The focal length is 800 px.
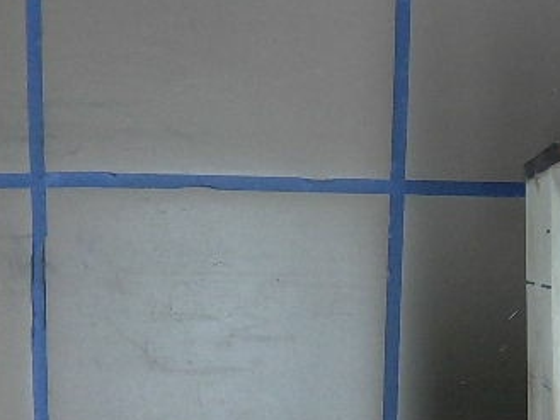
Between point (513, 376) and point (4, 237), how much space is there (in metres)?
0.36

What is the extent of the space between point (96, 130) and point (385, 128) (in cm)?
19.1

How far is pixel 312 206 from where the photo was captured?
0.53 meters

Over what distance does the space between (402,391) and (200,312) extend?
0.15 meters

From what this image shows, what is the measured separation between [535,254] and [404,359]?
0.487ft

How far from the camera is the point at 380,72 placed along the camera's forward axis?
0.52 m

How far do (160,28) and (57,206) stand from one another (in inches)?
5.42

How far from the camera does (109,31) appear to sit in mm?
543

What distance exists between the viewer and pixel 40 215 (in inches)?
21.89

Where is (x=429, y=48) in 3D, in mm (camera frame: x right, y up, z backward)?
(98, 106, -519)

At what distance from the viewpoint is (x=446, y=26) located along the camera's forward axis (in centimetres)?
51.6

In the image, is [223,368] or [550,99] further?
[223,368]

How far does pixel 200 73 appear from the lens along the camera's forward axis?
538 mm

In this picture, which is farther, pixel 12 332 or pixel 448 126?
pixel 12 332

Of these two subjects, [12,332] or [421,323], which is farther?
[12,332]

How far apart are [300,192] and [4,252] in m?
0.20

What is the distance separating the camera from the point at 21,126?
1.818 feet

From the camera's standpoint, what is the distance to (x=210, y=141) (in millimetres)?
539

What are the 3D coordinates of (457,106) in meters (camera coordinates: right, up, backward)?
(0.116, 0.069, -0.518)

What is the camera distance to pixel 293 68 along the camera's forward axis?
530mm

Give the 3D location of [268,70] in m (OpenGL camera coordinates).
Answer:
(-0.007, 0.091, -0.532)
